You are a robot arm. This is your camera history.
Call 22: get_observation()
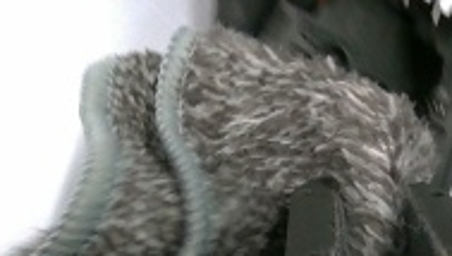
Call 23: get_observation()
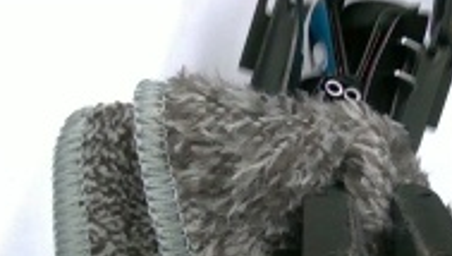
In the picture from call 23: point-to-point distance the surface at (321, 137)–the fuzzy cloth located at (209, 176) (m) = 0.020
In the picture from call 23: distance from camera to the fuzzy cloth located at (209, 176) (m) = 0.089
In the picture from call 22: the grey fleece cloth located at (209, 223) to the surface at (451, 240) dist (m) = 0.042
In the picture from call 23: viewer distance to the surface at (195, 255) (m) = 0.088
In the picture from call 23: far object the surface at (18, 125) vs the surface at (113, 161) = surface at (18, 125)
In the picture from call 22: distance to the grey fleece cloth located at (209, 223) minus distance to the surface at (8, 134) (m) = -0.075
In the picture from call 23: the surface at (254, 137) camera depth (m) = 0.090
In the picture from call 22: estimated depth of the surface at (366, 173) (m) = 0.087
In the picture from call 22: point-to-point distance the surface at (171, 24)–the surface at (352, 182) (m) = 0.116
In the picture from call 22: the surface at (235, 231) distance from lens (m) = 0.094
